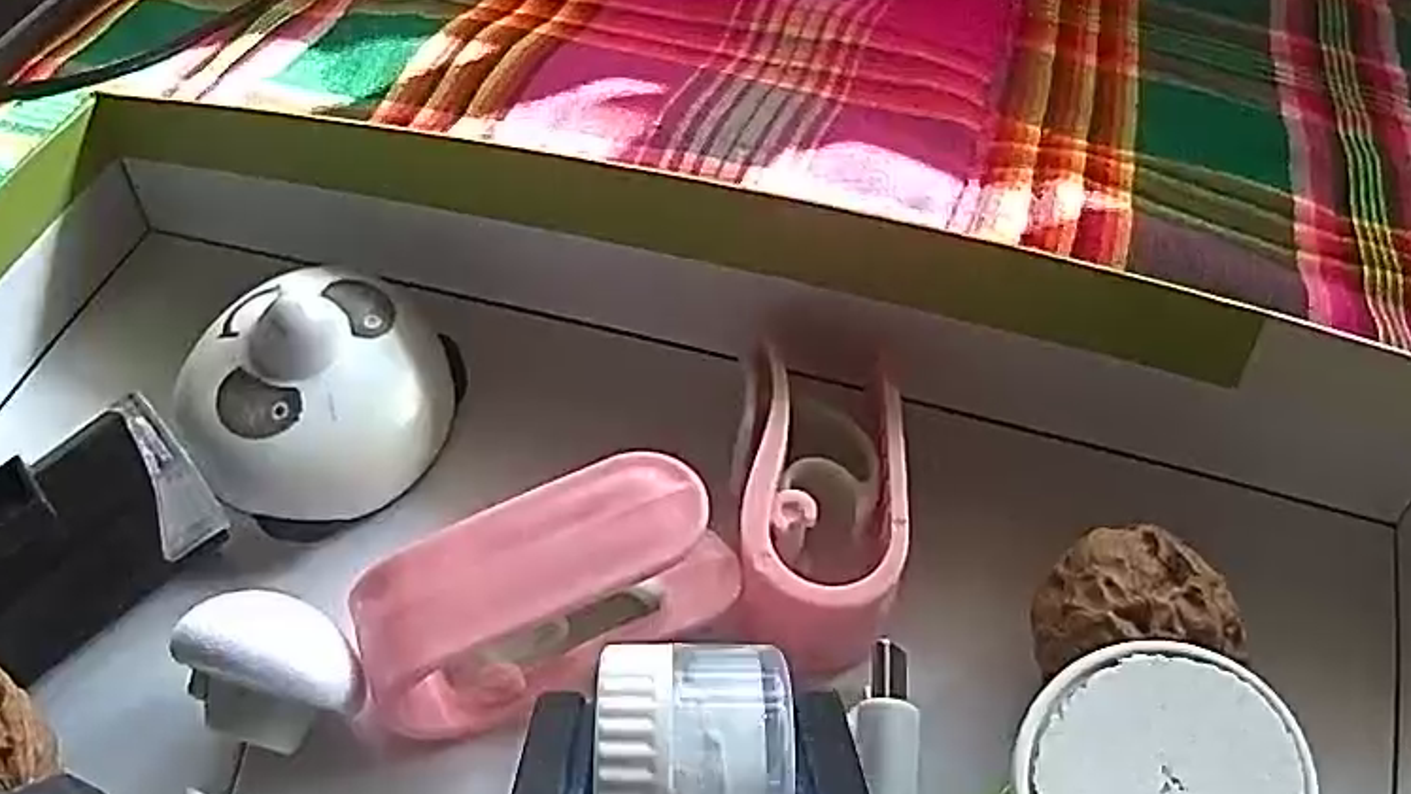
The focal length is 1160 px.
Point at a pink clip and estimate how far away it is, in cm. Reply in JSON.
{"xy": [497, 607], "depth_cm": 13.5}
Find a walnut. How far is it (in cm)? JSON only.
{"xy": [1128, 583], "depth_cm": 13.0}
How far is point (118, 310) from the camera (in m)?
0.203
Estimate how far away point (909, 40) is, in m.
0.253
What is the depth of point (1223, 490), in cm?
16.5
